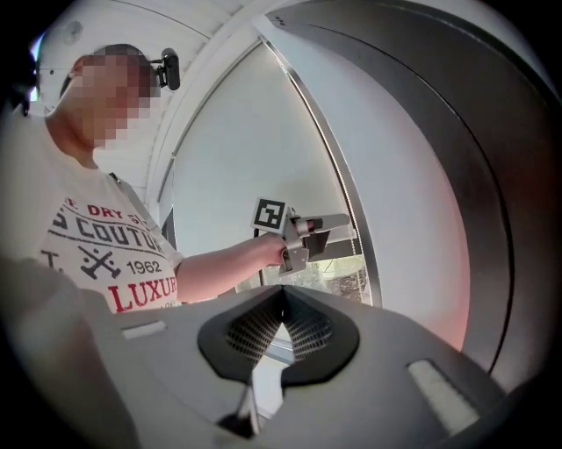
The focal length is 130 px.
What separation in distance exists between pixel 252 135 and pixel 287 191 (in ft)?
1.13

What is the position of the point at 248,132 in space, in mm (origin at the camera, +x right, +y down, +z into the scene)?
(-173, -431, 549)

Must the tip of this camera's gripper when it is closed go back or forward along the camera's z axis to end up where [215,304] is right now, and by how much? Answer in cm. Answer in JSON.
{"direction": "back", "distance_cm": 4.0}

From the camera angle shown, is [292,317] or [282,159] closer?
[292,317]

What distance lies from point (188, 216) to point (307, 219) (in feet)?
3.68

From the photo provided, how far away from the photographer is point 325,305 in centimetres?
7.0

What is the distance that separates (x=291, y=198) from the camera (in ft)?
1.49

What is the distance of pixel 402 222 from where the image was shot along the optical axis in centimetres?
28.5

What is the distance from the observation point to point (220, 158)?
0.67 metres

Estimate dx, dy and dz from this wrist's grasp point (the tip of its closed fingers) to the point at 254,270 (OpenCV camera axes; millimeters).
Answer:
(-58, 48, 159)

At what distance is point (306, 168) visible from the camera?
418mm

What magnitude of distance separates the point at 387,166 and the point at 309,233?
294 millimetres

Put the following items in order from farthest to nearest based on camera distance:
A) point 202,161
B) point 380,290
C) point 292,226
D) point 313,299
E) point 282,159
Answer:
point 202,161, point 282,159, point 380,290, point 292,226, point 313,299

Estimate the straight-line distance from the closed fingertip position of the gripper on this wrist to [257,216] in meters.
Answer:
0.17

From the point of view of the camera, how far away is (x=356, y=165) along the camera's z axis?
341mm

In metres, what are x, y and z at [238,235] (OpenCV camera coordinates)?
(-0.222, 0.060, 0.607)

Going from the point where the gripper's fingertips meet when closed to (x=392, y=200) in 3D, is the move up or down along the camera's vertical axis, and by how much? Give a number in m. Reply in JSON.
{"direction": "up", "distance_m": 0.114}

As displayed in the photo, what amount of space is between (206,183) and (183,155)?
2.400 ft

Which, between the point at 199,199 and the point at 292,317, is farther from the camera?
the point at 199,199

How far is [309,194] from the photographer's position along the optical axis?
0.42m

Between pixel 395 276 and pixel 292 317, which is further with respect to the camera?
pixel 395 276

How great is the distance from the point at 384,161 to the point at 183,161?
1.54 meters

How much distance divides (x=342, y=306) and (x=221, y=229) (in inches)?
28.63

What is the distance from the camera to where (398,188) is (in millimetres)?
285

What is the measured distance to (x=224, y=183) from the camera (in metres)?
0.66

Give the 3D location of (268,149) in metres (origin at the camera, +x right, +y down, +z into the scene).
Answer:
(-0.069, -0.298, 0.495)

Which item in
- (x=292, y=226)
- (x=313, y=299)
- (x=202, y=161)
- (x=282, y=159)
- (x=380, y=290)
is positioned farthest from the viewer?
(x=202, y=161)
